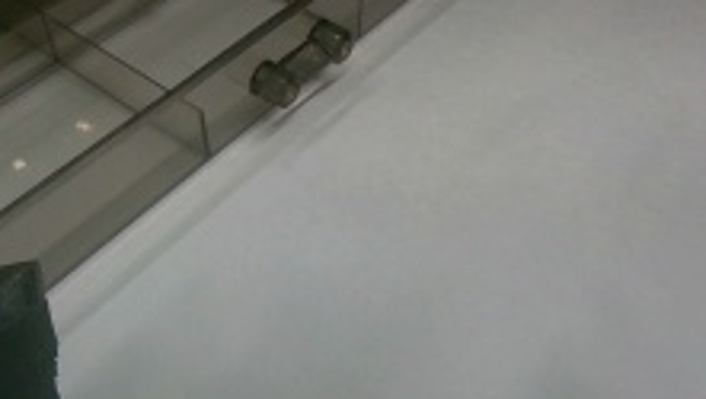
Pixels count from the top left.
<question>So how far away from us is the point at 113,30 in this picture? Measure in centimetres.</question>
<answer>Close to 23.8 centimetres.</answer>
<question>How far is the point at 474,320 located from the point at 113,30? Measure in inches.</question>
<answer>roughly 6.2 inches</answer>
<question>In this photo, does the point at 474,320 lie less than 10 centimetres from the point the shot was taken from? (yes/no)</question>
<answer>no</answer>
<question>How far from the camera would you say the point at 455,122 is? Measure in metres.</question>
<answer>It's 0.214 metres away.</answer>
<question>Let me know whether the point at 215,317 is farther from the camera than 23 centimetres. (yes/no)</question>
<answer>no</answer>
